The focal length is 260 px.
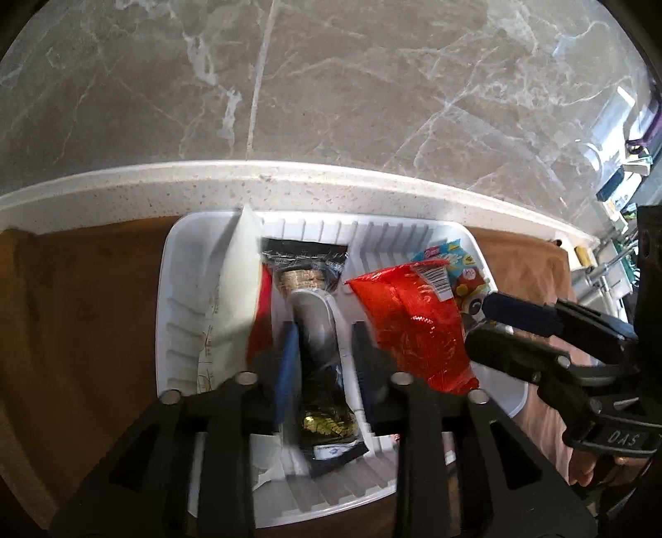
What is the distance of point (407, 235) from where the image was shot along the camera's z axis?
26.0 cm

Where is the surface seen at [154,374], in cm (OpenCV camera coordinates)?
(-11.7, 7.1, 14.1)

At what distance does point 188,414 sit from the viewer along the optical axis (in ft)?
0.209

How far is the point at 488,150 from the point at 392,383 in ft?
0.830

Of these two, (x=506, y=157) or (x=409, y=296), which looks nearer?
(x=409, y=296)

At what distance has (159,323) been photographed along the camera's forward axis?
0.435ft

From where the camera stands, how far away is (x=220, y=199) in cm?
18.4

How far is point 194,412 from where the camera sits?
6.5 cm

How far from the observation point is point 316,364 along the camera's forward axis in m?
0.111

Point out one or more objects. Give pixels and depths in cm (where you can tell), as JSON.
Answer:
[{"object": "white speckled counter ledge", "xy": [331, 186], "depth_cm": 20.3}, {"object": "blue panda packet", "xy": [459, 269]}, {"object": "brown cloth", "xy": [83, 315]}, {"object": "white ribbed tray", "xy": [174, 315], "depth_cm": 14.7}, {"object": "red packet", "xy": [414, 327]}, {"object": "black nut packet", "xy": [317, 344], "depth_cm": 11.3}]

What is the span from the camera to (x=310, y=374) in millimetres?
111

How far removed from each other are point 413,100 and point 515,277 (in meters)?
0.317

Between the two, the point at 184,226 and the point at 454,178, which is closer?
the point at 184,226

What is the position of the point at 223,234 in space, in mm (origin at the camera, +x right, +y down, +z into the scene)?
(-77, -28, 187)

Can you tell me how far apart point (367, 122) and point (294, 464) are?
251mm

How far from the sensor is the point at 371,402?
0.072 m

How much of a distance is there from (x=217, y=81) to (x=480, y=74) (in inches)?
7.45

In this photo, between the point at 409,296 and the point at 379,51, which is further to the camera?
the point at 409,296
